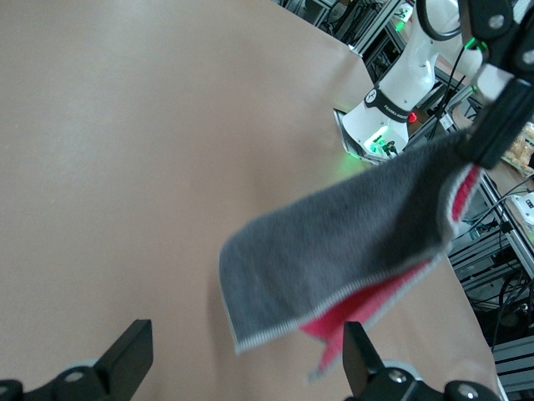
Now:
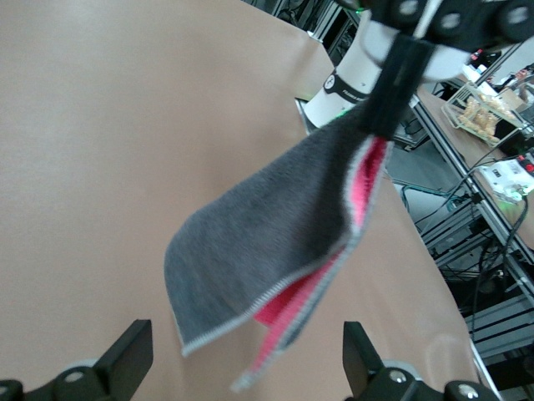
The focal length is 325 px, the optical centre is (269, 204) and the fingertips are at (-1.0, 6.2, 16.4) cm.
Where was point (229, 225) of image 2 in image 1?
[302, 231]
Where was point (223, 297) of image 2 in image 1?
[284, 299]
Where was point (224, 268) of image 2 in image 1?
[292, 271]
